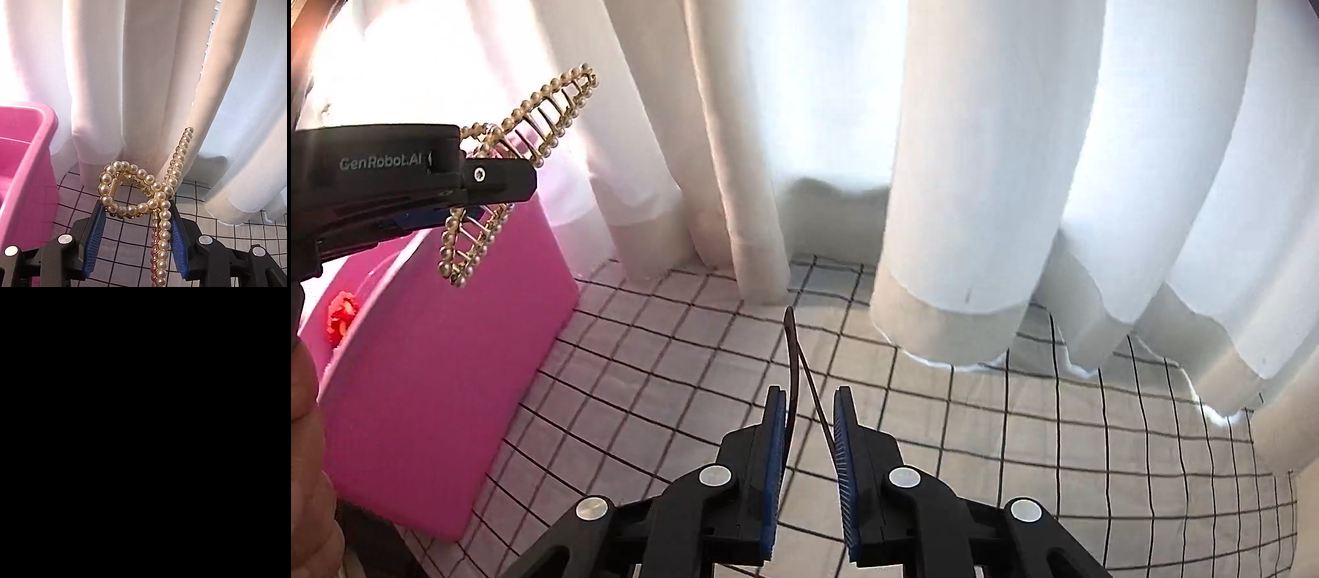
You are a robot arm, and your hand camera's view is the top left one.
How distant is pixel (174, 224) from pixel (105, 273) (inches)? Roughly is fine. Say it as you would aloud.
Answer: Nine inches.
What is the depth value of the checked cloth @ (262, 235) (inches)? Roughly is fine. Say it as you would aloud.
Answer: Thirteen inches.
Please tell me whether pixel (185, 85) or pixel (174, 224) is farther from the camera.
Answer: Pixel (185, 85).
